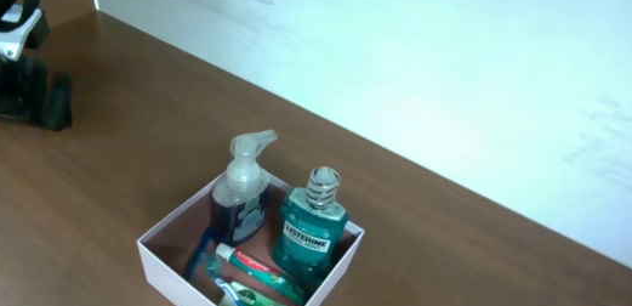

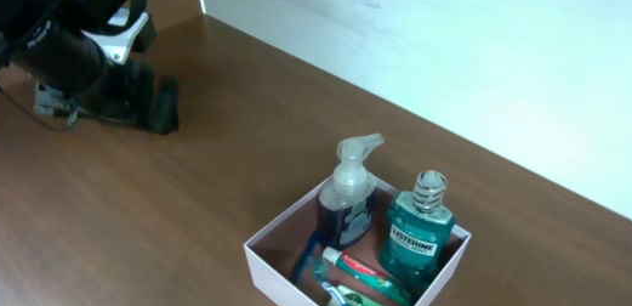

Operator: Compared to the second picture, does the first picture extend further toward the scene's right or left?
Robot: right
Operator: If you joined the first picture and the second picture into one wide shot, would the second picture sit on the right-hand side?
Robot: no
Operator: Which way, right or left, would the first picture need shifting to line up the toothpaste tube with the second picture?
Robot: right
